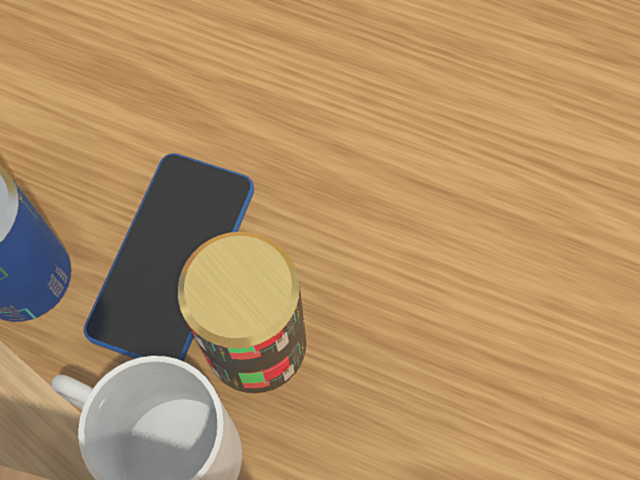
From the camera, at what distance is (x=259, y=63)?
2.294 feet

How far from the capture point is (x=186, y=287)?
507mm

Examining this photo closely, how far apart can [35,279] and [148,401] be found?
103 millimetres

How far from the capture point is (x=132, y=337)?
2.020 feet

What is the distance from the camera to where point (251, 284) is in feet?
1.664

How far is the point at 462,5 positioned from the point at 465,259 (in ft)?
0.672

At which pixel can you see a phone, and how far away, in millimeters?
[159,255], 636 millimeters

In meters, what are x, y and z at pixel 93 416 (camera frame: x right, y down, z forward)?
(-0.123, 0.096, 0.513)

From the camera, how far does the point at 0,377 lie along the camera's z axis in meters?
0.614

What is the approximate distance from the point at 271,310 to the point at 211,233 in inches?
6.04

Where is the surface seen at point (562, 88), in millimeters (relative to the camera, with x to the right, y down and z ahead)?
(176, -110, 687)

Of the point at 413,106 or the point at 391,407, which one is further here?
the point at 413,106

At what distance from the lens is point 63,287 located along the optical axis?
2.052ft

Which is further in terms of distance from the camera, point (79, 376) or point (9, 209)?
point (79, 376)

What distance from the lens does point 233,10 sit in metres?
0.717

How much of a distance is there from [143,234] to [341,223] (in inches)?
5.33

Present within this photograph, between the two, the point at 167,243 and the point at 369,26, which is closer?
the point at 167,243

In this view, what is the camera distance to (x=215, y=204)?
649mm
